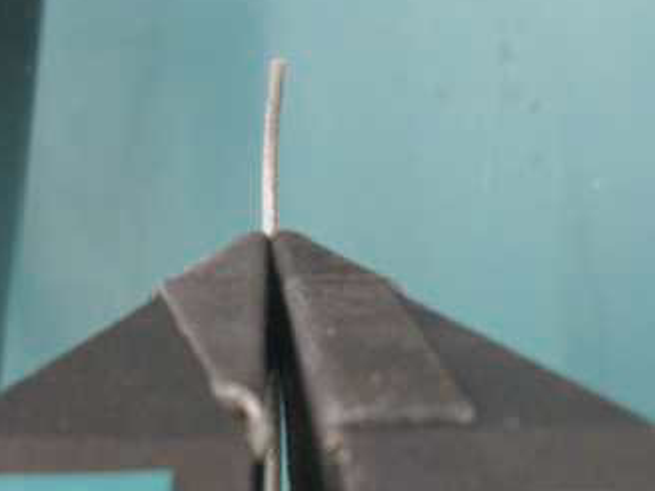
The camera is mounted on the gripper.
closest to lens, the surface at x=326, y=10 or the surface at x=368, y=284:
the surface at x=368, y=284
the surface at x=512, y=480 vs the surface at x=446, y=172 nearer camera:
the surface at x=512, y=480
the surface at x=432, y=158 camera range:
269 mm
